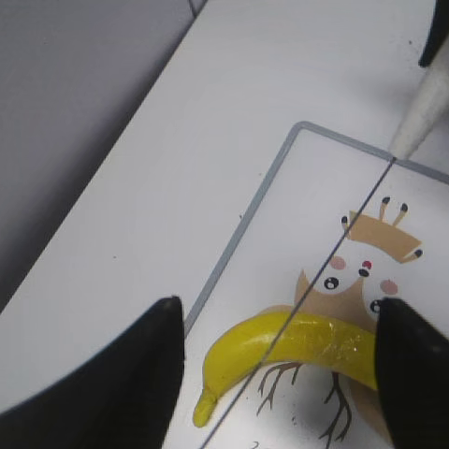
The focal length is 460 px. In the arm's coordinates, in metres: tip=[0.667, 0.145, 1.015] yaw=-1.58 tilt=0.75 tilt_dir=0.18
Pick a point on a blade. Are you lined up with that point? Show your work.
Blade: pixel (379, 181)
Going straight down, the gripper lands at: (326, 373)
Gap right in the picture ≈ 0.047 m
Gap up in the picture ≈ 0.145 m
Picture right, in the arm's axes = (cos(yaw), sin(yaw)) = (cos(-1.58), sin(-1.58)) = (-0.009, -1.000)
Picture up, in the arm's axes = (-sin(yaw), cos(yaw)) = (1.000, -0.009)
Move = gap right × picture right + gap up × picture up = 0.047 × (-0.009, -1.000) + 0.145 × (1.000, -0.009) = (0.145, -0.048) m
Target = tip + move = (0.667, 0.145) + (0.145, -0.048) = (0.812, 0.097) m
Distance to move = √(0.145² + (-0.048)²) = 0.153 m
Lined up (within 0.02 m)? 0.153 ≥ 0.02, so no
